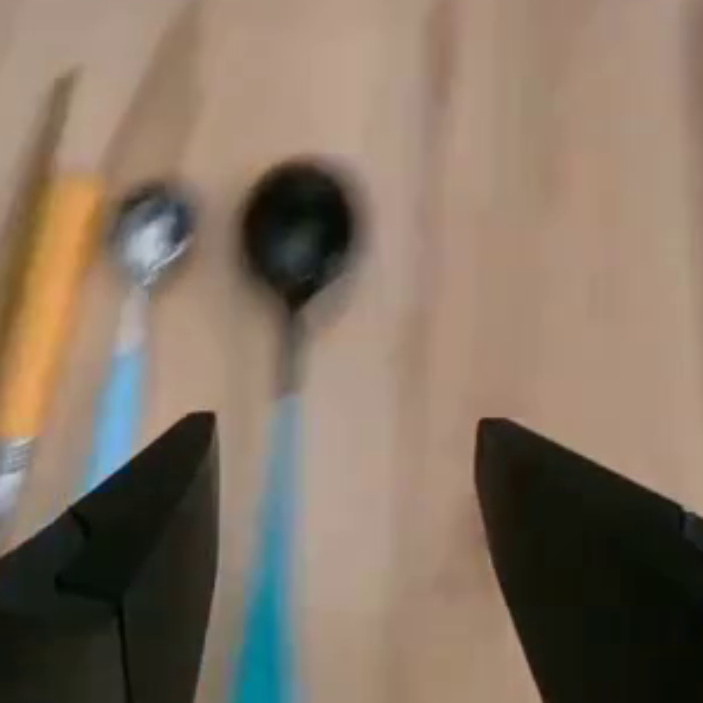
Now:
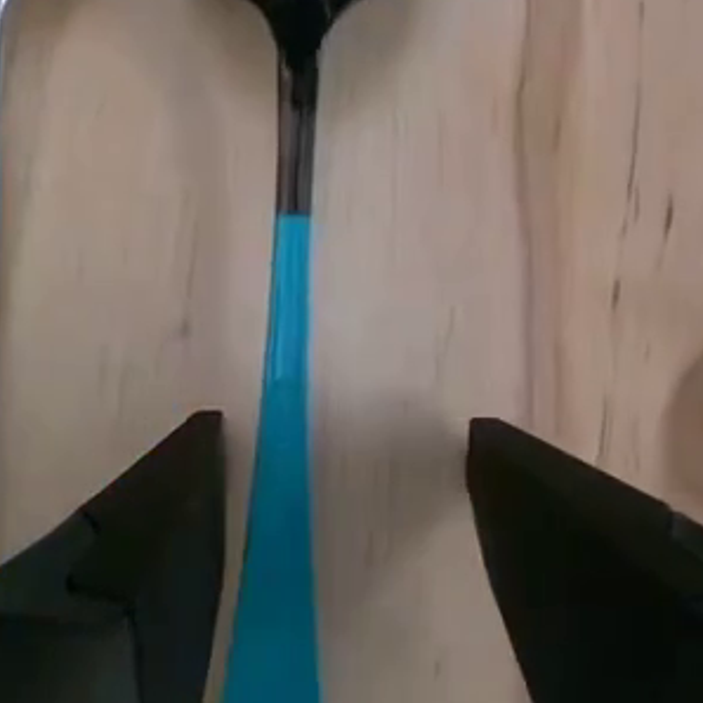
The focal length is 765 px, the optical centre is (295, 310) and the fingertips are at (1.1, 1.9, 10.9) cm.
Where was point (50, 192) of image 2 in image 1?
[165, 382]
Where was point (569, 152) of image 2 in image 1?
[429, 373]
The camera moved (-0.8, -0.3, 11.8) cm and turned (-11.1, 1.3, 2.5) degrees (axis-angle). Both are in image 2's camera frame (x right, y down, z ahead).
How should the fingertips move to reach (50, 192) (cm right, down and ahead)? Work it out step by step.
Match in image 1: (165, 382)
Lens distortion: small
Corrected for the turn = (165, 382) rotated by (11.1, -1.3, -2.5) degrees = (147, 239)
Shift in x = 147 − 50 = 97 px
Pixels from centre = 147 − 295 = -148 px
Depth = (focal length × move right − pixels from centre × move ahead) ÷ shift = (765 × (-0.8) − (-148) × 11.8) ÷ 97 = (-612 − (-1746.4)) ÷ 97 = 1134.4 ÷ 97 = 11.7 cm
Right of the camera = (x − centre x) × depth ÷ focal length = (50 − 295) × 11.7 ÷ 765 = -3.7 cm
Down from the camera = (y − centre y) × depth ÷ focal length = (192 − 310) × 11.7 ÷ 765 = -1.8 cm
From the fingertips = (right, down, depth) − fingertips = (-3.7, -1.8, 11.7) − (1.1, 1.9, 10.9) = (-4.8, -3.7, 0.8) cm
Is that point where the fingertips would close? no
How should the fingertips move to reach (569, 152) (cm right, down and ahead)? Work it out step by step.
Match in image 1: (429, 373)
Lens distortion: small
Corrected for the turn = (429, 373) rotated by (11.1, -1.3, -2.5) degrees = (411, 219)
Shift in x = 411 − 569 = -158 px
Pixels from centre = 411 − 295 = 116 px
Depth = (focal length × move right − pixels from centre × move ahead) ÷ shift = (765 × (-0.8) − 116 × 11.8) ÷ (-158) = (-612 − 1368.8) ÷ (-158) = -1980.8 ÷ (-158) = 12.5 cm
Right of the camera = (x − centre x) × depth ÷ focal length = (569 − 295) × 12.5 ÷ 765 = 4.5 cm
Down from the camera = (y − centre y) × depth ÷ focal length = (152 − 310) × 12.5 ÷ 765 = -2.6 cm
From the fingertips = (right, down, depth) − fingertips = (4.5, -2.6, 12.5) − (1.1, 1.9, 10.9) = (3.4, -4.5, 1.6) cm
Is that point where the fingertips would close? no
